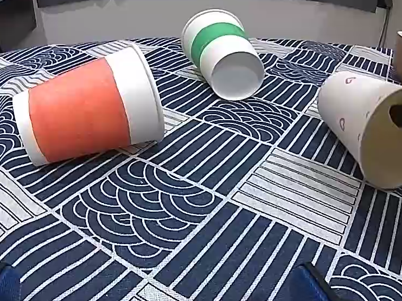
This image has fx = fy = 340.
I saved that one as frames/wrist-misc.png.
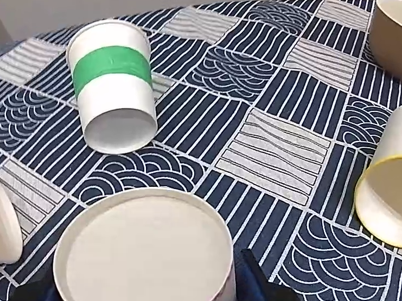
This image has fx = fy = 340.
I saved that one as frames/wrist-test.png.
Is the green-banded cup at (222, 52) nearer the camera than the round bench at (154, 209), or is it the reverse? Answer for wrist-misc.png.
the round bench

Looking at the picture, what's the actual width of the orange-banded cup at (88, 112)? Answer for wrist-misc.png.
5.9 centimetres

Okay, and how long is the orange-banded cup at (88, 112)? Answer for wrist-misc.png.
9.1 centimetres

